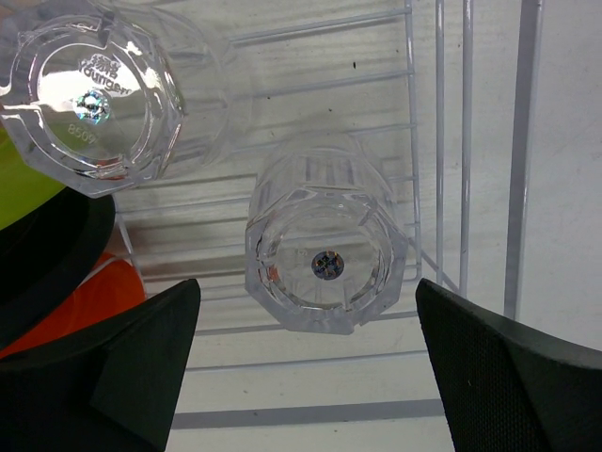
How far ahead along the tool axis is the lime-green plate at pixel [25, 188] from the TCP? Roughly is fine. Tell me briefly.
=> 33 millimetres in the pointing direction.
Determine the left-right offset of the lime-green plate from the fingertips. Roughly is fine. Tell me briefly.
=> 121 millimetres left, more or less.
